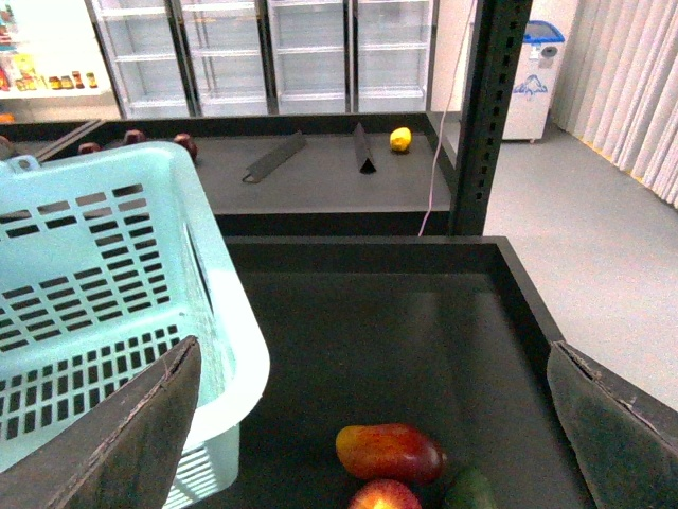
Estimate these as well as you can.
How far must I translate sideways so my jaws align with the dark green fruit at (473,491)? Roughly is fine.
Right by 127 millimetres

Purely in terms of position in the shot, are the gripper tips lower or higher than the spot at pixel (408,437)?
Higher

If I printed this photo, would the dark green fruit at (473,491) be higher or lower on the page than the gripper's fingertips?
Lower

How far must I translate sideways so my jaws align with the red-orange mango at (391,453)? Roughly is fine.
Right by 49 millimetres

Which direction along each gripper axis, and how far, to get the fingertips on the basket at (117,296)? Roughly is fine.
Left by 241 millimetres / down by 183 millimetres / forward by 284 millimetres

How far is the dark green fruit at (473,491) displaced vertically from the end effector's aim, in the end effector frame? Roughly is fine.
Down by 345 millimetres

